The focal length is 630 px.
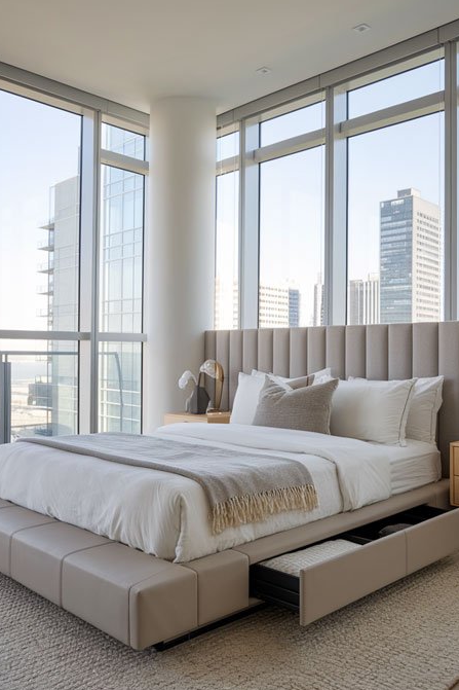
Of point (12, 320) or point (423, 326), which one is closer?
point (423, 326)

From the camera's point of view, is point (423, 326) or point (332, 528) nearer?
point (332, 528)

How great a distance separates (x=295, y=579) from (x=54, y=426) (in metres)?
3.82

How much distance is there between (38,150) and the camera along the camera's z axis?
555 centimetres

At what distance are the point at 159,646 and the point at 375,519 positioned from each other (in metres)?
1.31

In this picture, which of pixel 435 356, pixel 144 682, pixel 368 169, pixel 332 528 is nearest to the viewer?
pixel 144 682

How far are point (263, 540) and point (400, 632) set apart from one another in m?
0.63

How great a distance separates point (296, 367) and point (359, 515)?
78.5 inches

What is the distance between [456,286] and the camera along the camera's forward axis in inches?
174

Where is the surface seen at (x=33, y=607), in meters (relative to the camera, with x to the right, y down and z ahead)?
(-0.82, 1.10, 2.62)

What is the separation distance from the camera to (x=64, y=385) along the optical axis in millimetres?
5679

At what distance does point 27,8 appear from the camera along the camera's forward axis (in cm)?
432

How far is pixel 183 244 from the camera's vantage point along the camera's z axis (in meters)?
5.75

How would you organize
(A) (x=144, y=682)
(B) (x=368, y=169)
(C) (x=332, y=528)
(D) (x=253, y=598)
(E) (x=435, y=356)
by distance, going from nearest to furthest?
(A) (x=144, y=682)
(D) (x=253, y=598)
(C) (x=332, y=528)
(E) (x=435, y=356)
(B) (x=368, y=169)

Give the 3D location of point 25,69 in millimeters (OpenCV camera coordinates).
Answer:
(-1687, -2273, 5231)

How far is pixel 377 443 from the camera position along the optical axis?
3.78 meters

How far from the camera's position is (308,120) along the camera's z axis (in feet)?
18.0

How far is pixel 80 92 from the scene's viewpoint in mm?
5637

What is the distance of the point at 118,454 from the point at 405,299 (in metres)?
2.72

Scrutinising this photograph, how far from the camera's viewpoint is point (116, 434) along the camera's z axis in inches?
152

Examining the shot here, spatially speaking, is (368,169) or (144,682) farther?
(368,169)

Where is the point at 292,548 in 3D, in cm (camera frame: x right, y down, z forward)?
(26, 85, 261)

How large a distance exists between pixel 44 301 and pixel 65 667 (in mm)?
3868
